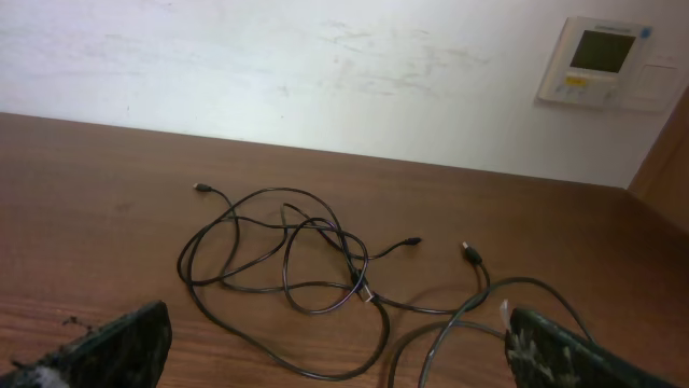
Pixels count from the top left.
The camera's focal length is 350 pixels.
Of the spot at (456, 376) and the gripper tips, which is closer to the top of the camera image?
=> The gripper tips are closer to the top edge than the spot at (456, 376).
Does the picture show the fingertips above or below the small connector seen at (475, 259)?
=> In the picture, the fingertips are below the small connector seen at (475, 259).
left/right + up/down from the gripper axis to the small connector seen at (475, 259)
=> In the tool frame, pointing the fingers straight at the small connector seen at (475, 259) calls for a shift of 6.0 in right and 6.4 in down.
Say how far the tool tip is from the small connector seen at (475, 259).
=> From the fingertips, the distance to the small connector seen at (475, 259) comes to 13.5 in.
